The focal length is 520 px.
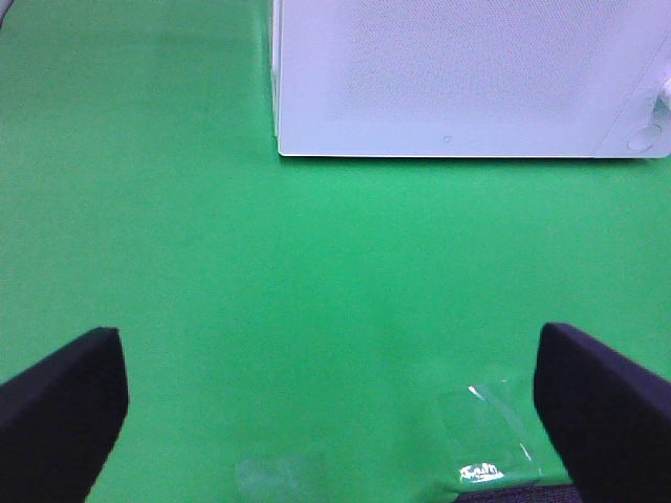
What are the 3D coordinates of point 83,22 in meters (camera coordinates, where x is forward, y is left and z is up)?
(0.628, 0.300, 0.248)

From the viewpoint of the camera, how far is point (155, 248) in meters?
0.423

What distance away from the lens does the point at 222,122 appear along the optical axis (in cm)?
53.0

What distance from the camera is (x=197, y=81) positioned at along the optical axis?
0.571 meters

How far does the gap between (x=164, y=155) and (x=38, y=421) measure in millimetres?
433

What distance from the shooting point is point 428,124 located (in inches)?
18.22

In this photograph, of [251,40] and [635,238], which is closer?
[635,238]

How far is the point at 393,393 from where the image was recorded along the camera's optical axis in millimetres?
358

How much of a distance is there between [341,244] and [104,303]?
18.9 cm

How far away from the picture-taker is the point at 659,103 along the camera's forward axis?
461 millimetres

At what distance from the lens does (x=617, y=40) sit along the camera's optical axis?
0.413 metres

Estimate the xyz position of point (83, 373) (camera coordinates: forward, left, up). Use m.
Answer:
(0.100, 0.048, -0.028)

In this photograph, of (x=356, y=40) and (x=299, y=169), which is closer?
(x=356, y=40)

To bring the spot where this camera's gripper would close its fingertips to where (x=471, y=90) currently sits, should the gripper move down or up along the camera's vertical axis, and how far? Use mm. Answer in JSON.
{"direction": "up", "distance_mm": 148}

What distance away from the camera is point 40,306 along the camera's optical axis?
383 millimetres

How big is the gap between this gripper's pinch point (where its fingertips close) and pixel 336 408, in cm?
24.5

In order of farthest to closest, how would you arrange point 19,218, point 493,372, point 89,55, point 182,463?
point 89,55 → point 19,218 → point 493,372 → point 182,463

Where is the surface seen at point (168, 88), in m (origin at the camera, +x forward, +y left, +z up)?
(0.559, 0.177, 0.151)

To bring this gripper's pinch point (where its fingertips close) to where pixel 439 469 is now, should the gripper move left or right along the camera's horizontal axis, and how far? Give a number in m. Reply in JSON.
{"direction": "right", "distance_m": 0.067}

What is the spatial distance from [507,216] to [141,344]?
327 millimetres

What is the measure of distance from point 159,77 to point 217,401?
377 mm

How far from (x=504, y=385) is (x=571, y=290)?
111 mm

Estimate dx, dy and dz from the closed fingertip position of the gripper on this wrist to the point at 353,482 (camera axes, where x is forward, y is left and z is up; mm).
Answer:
(200, -13, -125)

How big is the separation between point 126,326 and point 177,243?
0.080 metres

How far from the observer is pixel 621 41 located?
414mm

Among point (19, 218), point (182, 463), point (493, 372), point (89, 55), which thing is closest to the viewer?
point (182, 463)
